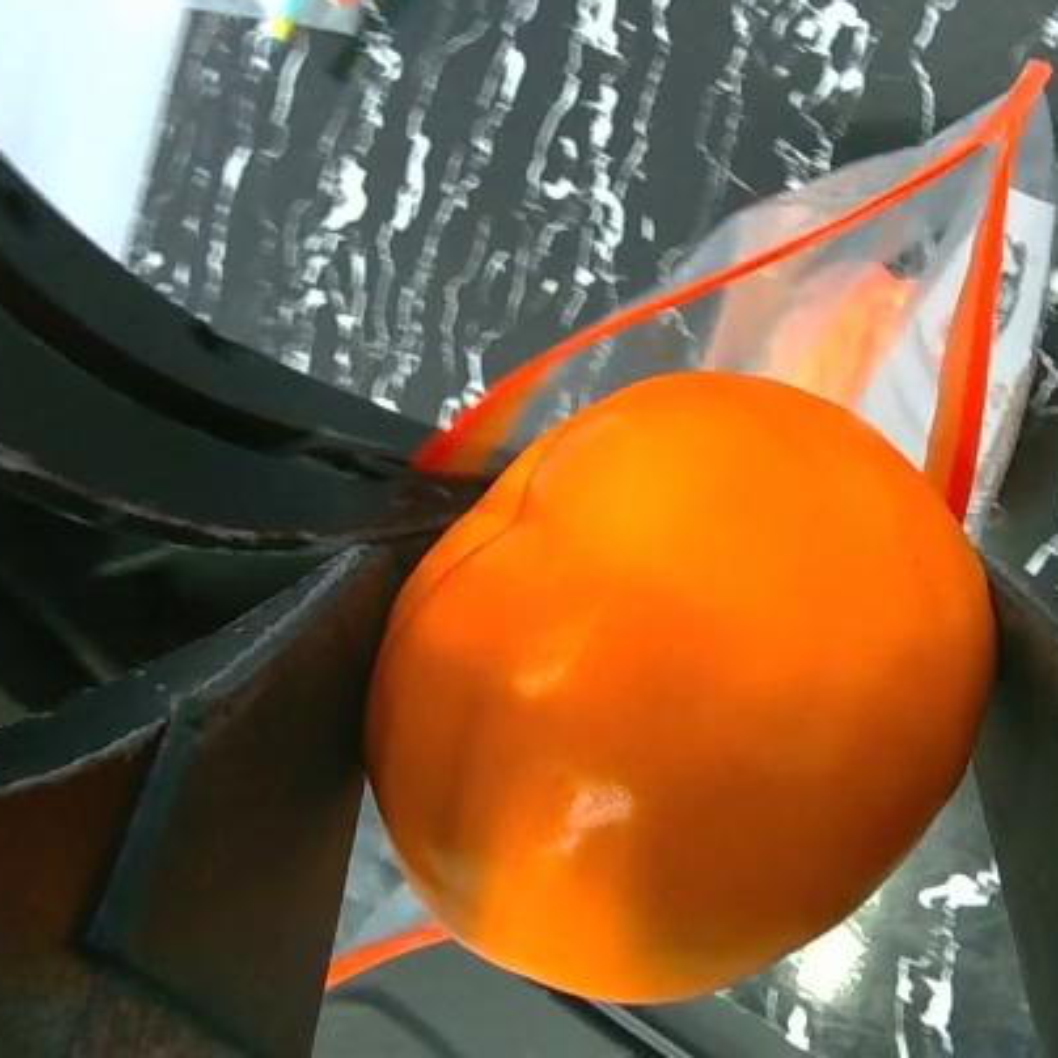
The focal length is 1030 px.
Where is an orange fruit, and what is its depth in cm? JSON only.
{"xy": [682, 684], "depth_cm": 10.1}
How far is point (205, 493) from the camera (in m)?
0.13
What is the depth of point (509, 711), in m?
0.10
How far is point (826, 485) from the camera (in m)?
0.11
